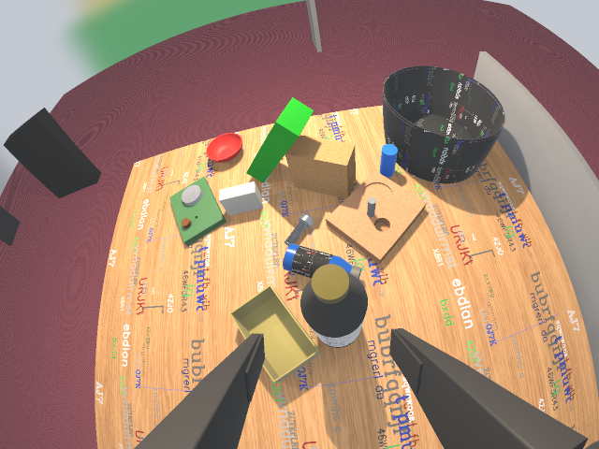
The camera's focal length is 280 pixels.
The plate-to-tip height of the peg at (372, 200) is 4.0 cm.
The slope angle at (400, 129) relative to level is 87°.
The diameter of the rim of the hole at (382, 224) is 2.7 cm.
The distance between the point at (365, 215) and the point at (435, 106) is 35.8 cm.
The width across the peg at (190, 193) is 4.6 cm.
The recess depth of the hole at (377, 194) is 0.4 cm.
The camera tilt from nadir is 32°.
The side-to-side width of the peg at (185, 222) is 1.9 cm.
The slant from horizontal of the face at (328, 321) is 63°.
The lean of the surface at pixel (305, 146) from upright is 90°.
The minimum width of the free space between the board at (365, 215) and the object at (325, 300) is 8.3 cm.
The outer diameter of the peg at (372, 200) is 1.3 cm.
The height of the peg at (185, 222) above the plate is 1.0 cm.
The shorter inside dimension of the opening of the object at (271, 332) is 7.1 cm.
